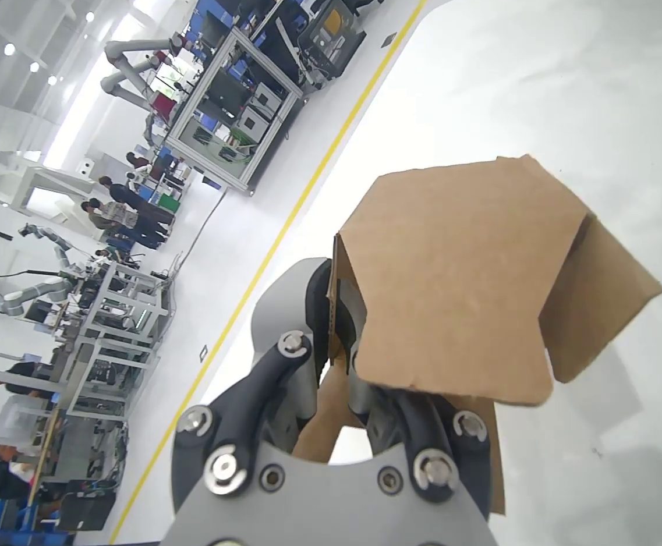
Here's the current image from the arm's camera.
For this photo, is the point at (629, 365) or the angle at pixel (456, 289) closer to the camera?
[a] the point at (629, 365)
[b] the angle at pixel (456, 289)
[b] the angle at pixel (456, 289)
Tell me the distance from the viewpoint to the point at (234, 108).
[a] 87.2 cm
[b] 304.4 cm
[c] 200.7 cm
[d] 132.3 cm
[b] 304.4 cm
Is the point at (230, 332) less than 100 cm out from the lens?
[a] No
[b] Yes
[a] No
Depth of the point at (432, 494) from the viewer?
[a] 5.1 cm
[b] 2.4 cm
[a] 5.1 cm
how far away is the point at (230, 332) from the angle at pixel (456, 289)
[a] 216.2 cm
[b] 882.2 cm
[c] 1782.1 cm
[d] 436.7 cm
[a] 216.2 cm
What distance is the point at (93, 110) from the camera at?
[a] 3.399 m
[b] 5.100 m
[b] 5.100 m
